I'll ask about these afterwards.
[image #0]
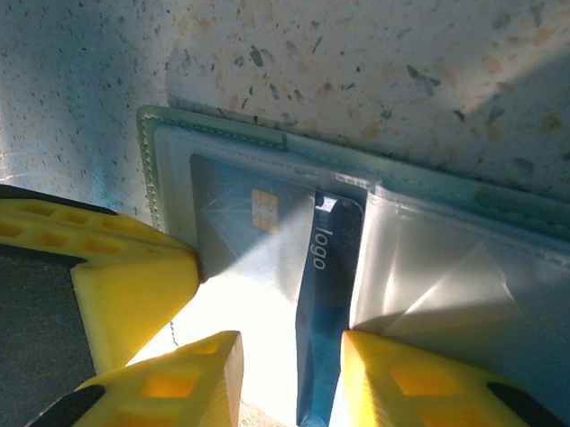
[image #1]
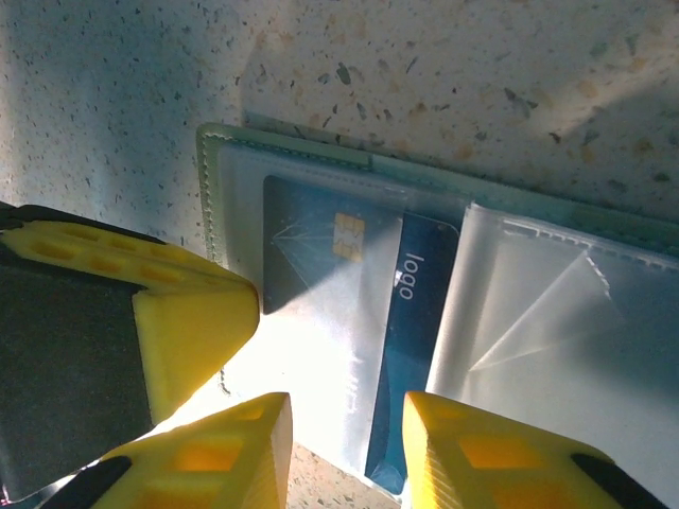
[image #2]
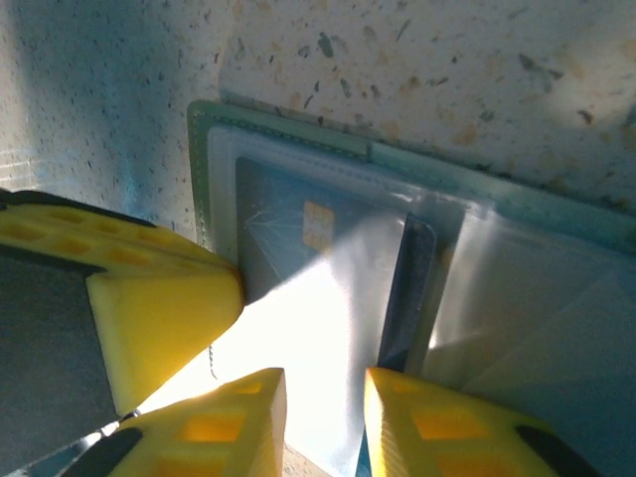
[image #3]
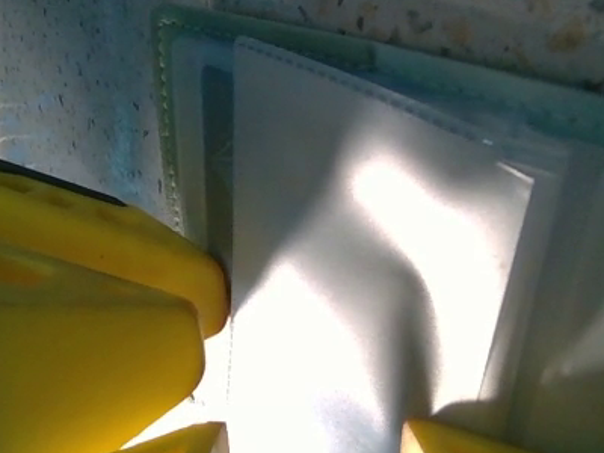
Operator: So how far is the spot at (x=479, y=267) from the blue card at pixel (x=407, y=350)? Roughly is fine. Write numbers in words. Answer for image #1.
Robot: Three centimetres.
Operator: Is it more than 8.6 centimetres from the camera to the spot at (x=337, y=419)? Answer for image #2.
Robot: Yes.
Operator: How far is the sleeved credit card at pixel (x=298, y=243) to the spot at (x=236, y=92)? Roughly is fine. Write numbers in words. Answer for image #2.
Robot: Four centimetres.
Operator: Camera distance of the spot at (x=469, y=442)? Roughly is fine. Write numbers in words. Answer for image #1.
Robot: Seven centimetres.
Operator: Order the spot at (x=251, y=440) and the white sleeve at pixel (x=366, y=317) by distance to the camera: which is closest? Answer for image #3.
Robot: The white sleeve at pixel (x=366, y=317).
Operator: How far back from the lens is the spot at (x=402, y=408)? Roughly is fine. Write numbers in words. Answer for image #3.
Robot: Nine centimetres.
